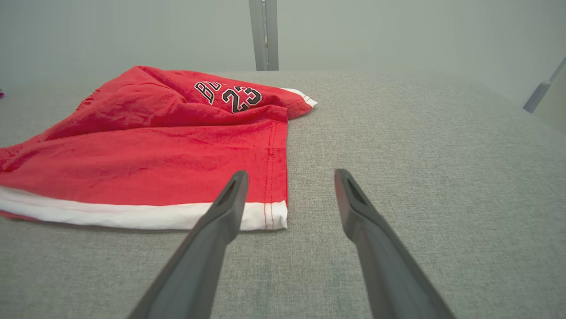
further back: the garment at (154, 146) or the surface at (415, 24)	The surface at (415, 24).
camera range to the surface at (266, 50)	68.1 cm.
distance camera to the surface at (351, 230)	8.3 cm.
the surface at (84, 212) camera depth	17.2 cm.
the surface at (267, 227) depth (from camera)	16.5 cm.
the surface at (131, 202) camera distance	17.9 cm.
the surface at (73, 238) camera range	16.5 cm.
